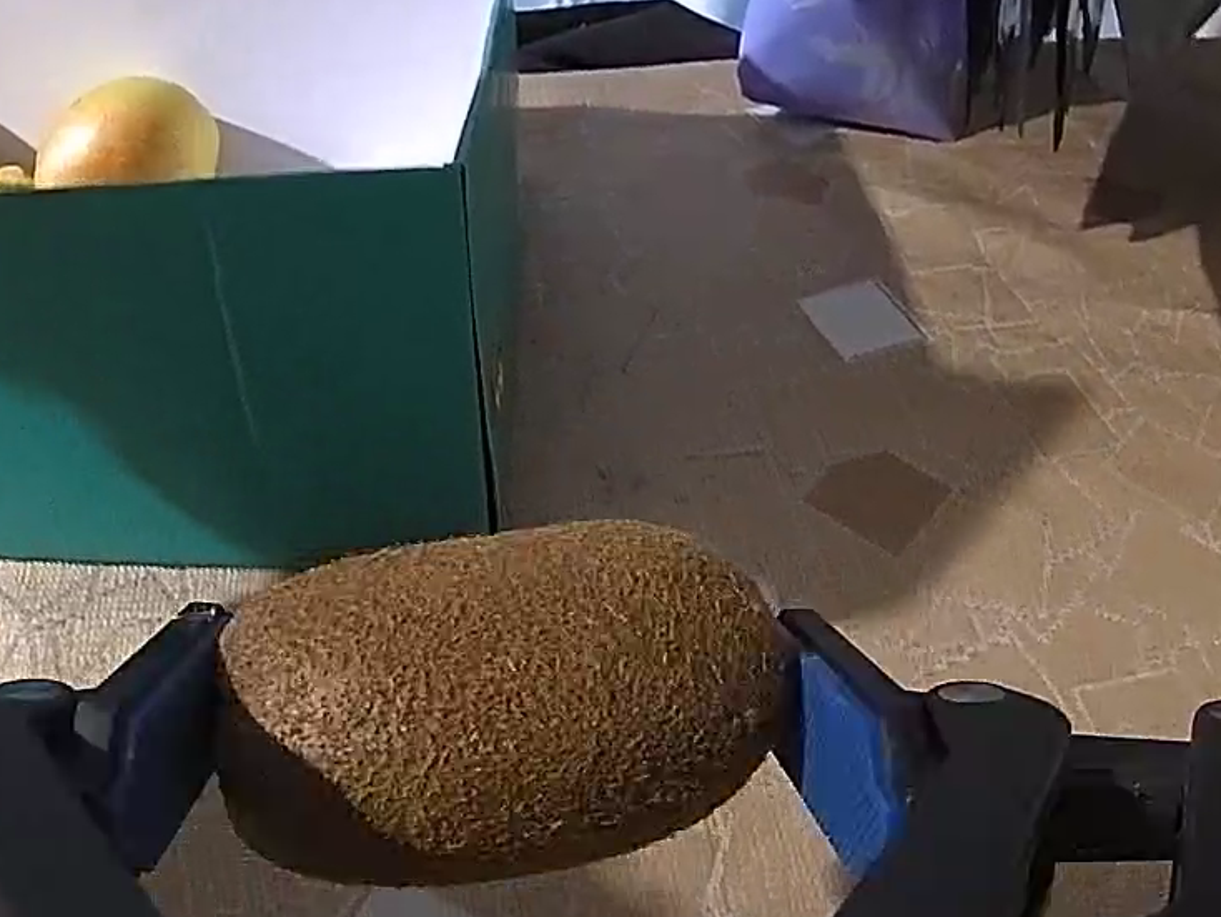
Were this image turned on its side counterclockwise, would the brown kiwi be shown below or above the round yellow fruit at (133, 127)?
Above.
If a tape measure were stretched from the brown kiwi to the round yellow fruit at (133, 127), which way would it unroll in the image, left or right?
Left.
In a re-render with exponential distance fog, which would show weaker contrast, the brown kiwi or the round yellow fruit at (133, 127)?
The round yellow fruit.
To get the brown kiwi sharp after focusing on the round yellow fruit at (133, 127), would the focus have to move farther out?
No.
